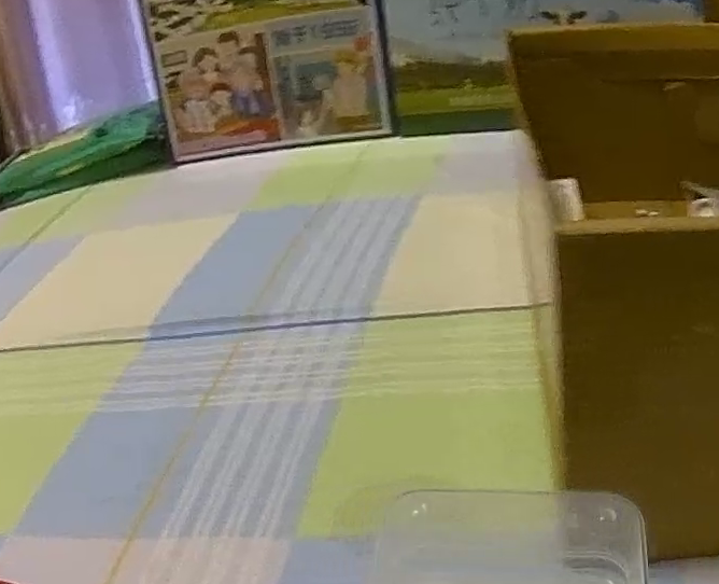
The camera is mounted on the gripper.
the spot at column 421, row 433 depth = 35.7 cm
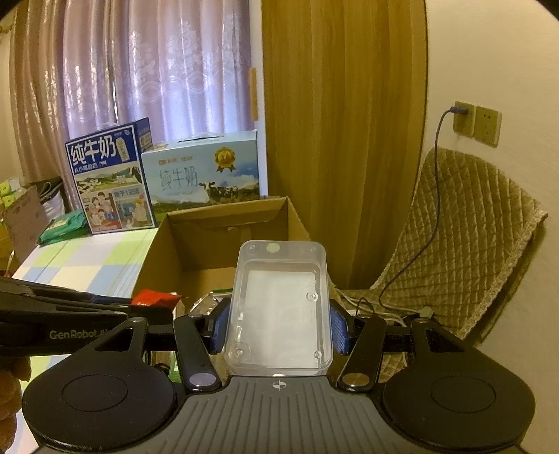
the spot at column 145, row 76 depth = 115.1 cm
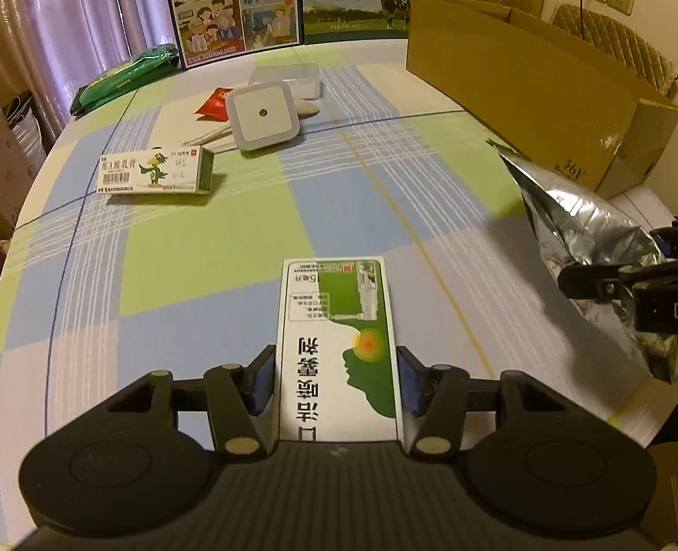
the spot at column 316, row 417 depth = 11.8 cm
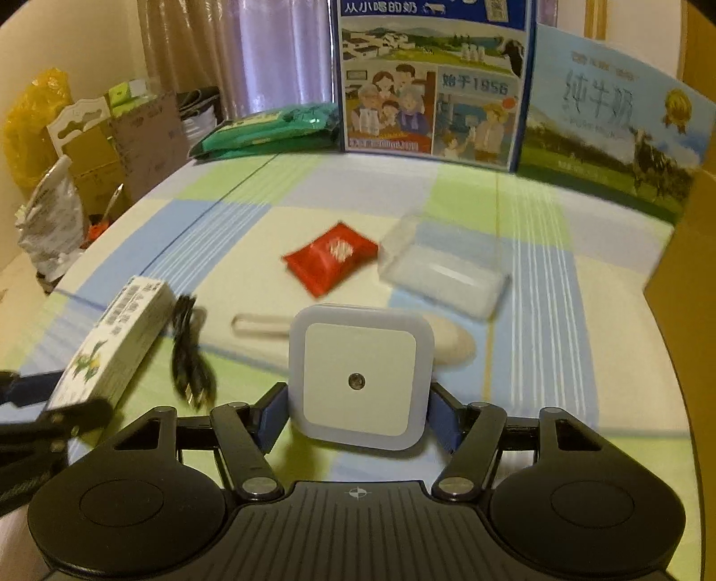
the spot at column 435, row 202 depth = 31.1 cm
